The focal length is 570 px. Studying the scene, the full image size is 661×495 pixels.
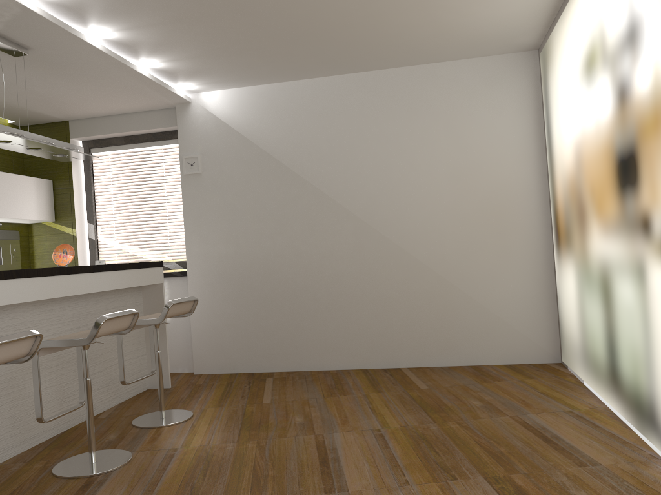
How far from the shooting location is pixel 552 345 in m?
5.01

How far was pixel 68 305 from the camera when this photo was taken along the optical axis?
4099 millimetres

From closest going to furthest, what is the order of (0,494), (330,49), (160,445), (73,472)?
(0,494), (73,472), (160,445), (330,49)

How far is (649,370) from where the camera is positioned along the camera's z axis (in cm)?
281

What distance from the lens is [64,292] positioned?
374 centimetres

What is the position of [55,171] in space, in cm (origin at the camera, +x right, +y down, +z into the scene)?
(-288, -79, 600)

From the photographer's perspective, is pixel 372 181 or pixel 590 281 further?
pixel 372 181

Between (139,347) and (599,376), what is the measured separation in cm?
366

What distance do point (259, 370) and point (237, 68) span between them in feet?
9.14

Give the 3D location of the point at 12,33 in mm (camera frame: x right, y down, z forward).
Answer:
(-2061, -1387, 3710)

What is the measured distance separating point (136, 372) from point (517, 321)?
11.0 ft

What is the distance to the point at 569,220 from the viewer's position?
4.23m

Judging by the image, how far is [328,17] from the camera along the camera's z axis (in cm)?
401

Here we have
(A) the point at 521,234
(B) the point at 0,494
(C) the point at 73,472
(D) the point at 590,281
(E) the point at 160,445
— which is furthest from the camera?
(A) the point at 521,234

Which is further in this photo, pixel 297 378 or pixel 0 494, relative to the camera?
pixel 297 378

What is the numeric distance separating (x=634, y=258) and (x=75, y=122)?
537 centimetres

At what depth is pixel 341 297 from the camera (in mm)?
5346

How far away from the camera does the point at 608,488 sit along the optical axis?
8.13 ft

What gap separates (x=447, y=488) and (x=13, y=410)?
104 inches

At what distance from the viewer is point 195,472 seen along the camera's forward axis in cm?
301

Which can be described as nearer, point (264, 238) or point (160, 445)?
point (160, 445)

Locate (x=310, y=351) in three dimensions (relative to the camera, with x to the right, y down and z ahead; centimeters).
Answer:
(-19, 98, 540)

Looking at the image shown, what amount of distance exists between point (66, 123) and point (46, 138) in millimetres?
2062
